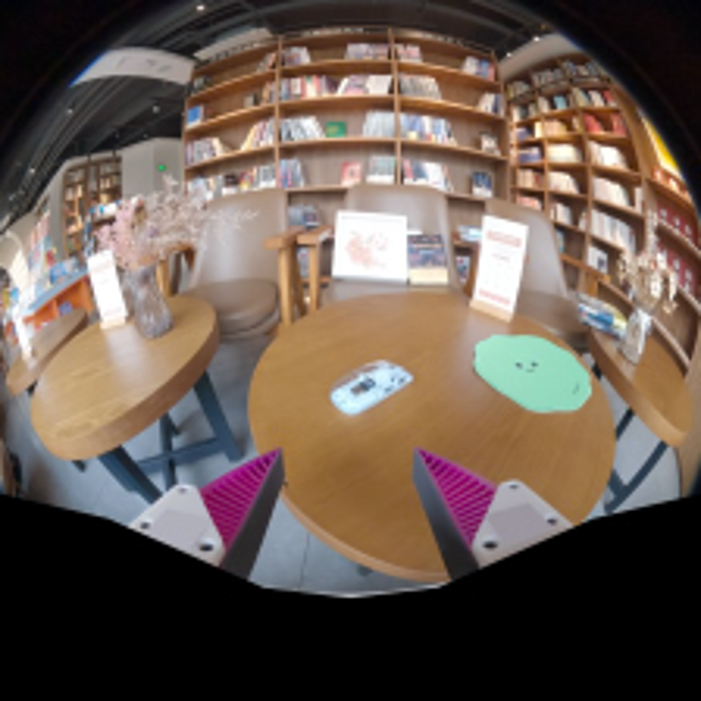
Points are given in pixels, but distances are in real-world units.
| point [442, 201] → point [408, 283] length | 43.1 cm. |
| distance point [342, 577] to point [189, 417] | 86.8 cm. |
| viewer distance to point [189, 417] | 98.8 cm. |
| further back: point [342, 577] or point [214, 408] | Point [214, 408]. |
